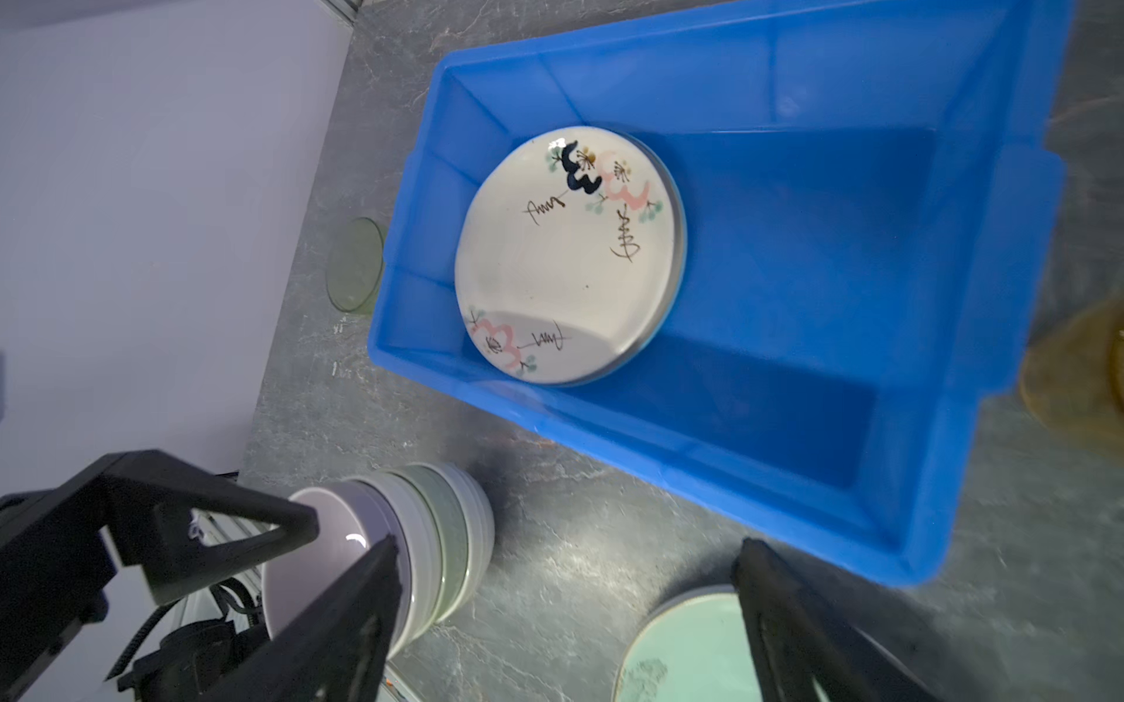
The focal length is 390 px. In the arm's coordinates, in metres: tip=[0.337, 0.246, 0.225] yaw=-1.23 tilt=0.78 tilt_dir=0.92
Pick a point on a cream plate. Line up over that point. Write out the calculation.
Cream plate: at (571, 250)
Going straight down, the gripper lands at: (676, 483)
Error right in the image ≈ -0.097 m
Error up in the image ≈ 0.157 m
Image right, in the arm's axes = (cos(yaw), sin(yaw)) = (cos(-1.23), sin(-1.23)) = (0.334, -0.942)
Image up, in the arm's axes = (-sin(yaw), cos(yaw)) = (0.942, 0.334)
Move = error right · image right + error up · image up = -0.097 · (0.334, -0.942) + 0.157 · (0.942, 0.334) = (0.115, 0.144) m
Goal = tip + move = (0.337, 0.246) + (0.115, 0.144) = (0.452, 0.390) m
Length of the move = √(0.115² + 0.144²) = 0.184 m
Lined up before the move (within 0.02 m)? 0.184 ≥ 0.02, so no
